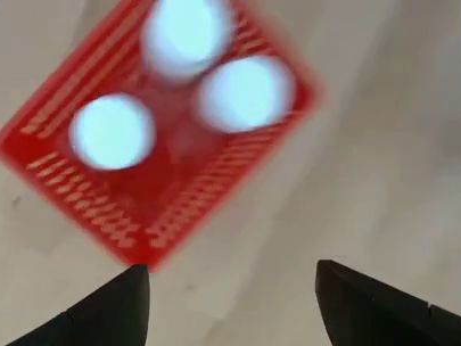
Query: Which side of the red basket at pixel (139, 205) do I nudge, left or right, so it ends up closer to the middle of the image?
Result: left
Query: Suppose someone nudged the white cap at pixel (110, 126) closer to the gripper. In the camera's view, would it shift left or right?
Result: right
